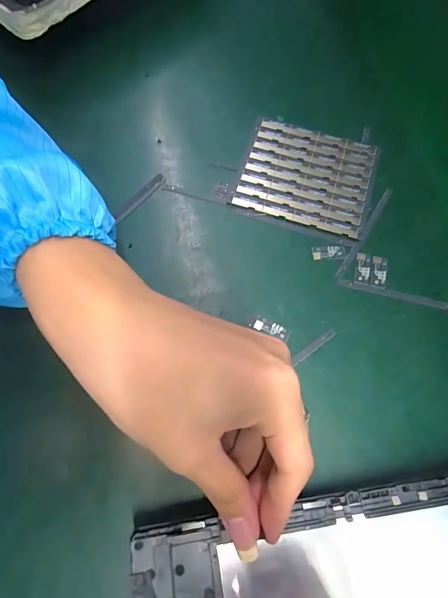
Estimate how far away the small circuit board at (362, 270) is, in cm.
27.2
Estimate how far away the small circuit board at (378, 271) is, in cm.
27.2
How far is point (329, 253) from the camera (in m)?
0.274
